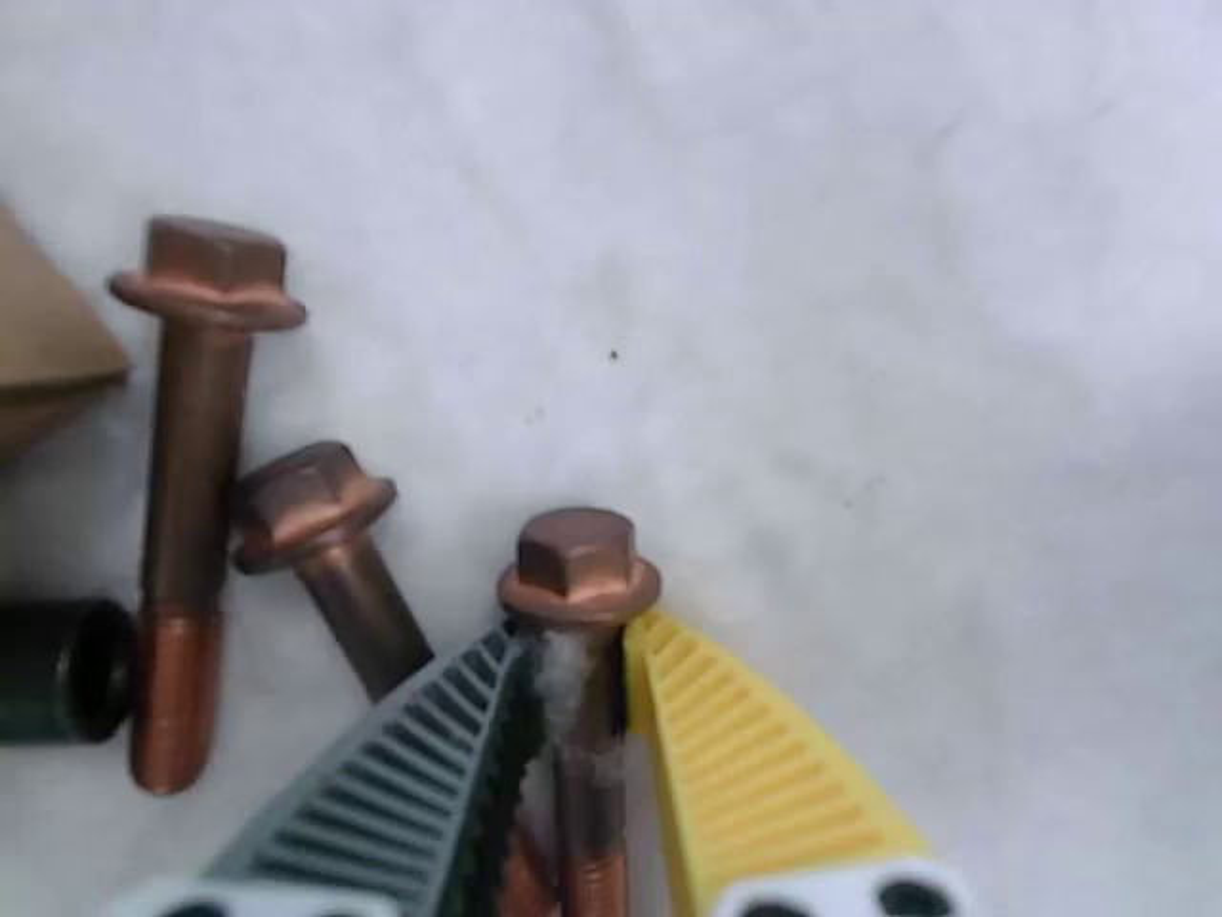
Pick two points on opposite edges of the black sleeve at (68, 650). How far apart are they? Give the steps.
True size ~ 1.8 cm
Edge pixels: (68, 600), (68, 742)
Size in pixels = 742 - 600 = 142 px
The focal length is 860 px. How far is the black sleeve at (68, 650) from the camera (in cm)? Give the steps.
Distance = focal length * true size / size in pixels = 860 * 1.8 / 142 = 10.9 cm
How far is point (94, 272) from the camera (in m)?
0.11
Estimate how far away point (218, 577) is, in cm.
11.8
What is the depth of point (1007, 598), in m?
0.13
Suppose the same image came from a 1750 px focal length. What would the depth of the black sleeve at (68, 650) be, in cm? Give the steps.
Distance = focal length * true size / size in pixels = 1750 * 1.8 / 142 = 22.2 cm
